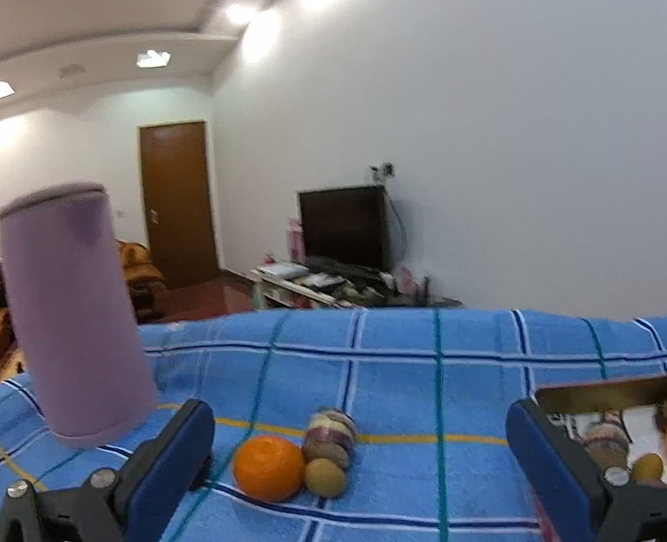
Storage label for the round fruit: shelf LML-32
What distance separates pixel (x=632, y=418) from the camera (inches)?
From where the picture was taken, pixel (x=632, y=418) is about 7.7 inches away.
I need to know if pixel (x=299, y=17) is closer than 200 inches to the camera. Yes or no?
Yes
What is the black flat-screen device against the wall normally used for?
Watching shows and videos
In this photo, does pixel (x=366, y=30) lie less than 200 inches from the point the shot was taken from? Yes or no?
Yes
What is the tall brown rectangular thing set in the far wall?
It is a closed door.
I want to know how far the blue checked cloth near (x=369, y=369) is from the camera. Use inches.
The estimated depth of the blue checked cloth near (x=369, y=369) from the camera is 11.9 inches.
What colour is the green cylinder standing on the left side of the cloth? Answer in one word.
Purple
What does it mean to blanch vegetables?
Boil briefly, then chill quickly
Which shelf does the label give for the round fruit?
Shelf LML-32
